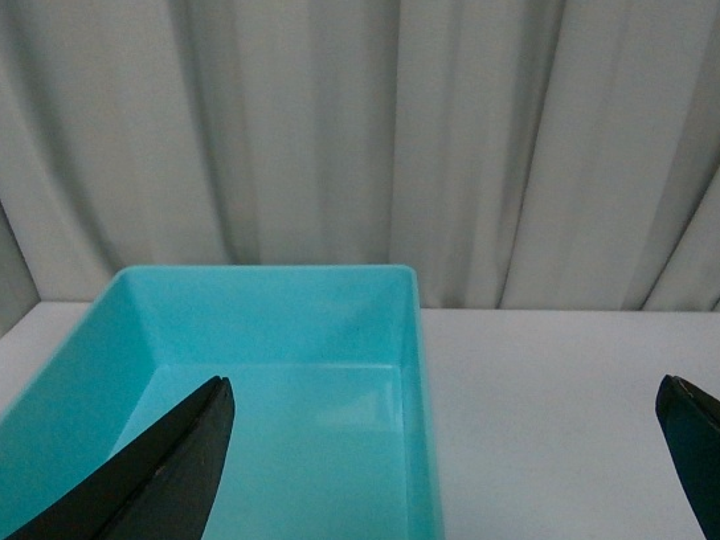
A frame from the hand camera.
Report the turquoise bin at x=417, y=381's offset above or below the gripper's aim line in the gripper's own frame. (Unit: mm) Use signs: + is up.
=> -156
The turquoise bin at x=417, y=381: how far in front of the fingers, along the direction the hand points, in mm?
=> 174
